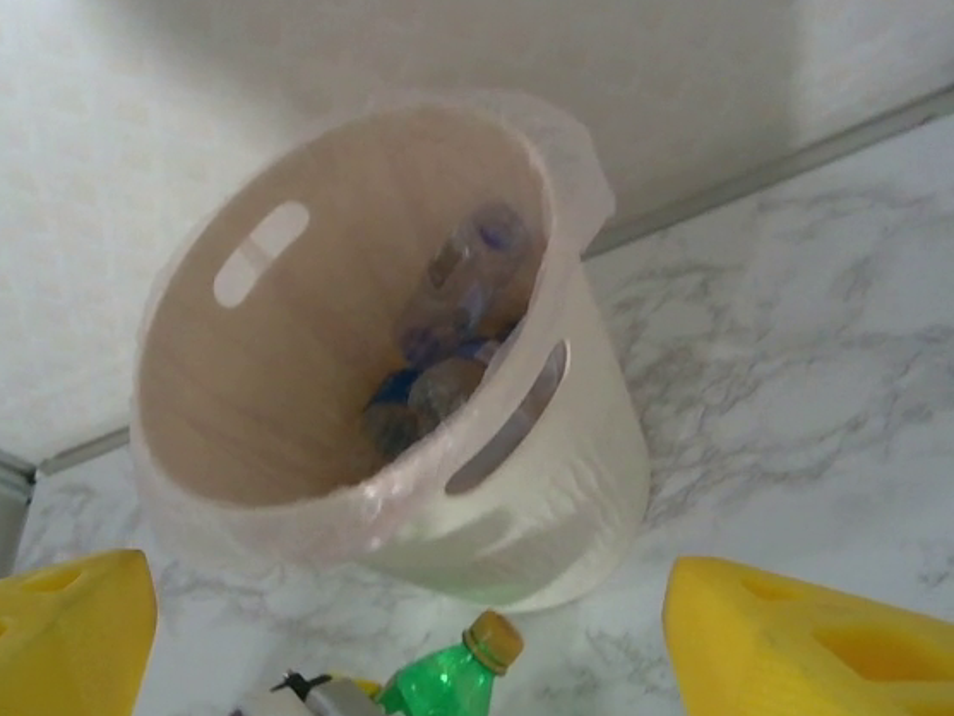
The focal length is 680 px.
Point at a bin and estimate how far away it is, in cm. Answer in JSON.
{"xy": [266, 341], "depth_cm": 48.5}
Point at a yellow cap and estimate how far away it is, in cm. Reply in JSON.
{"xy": [492, 639], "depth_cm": 38.7}
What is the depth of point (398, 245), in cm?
51.0
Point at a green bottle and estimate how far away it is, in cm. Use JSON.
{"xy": [437, 696], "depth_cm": 38.4}
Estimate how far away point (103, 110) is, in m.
0.52
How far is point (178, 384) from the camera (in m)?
0.42
